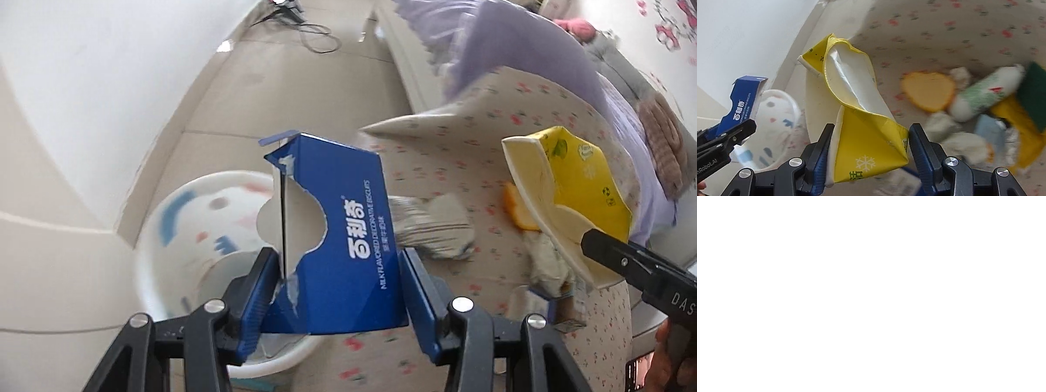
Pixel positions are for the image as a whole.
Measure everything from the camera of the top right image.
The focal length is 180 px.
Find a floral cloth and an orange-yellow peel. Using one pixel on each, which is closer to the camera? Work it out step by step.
Floral cloth: pixel (960, 17), depth ~ 18.7 cm
Orange-yellow peel: pixel (927, 90), depth ~ 24.2 cm
Comparison: 18.7 < 24.2
Answer: floral cloth
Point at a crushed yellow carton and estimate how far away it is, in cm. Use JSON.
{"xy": [864, 139], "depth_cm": 9.2}
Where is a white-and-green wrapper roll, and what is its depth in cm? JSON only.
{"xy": [986, 99], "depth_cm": 19.1}
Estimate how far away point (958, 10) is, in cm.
18.5
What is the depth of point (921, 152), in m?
0.081
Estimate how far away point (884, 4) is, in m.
0.231
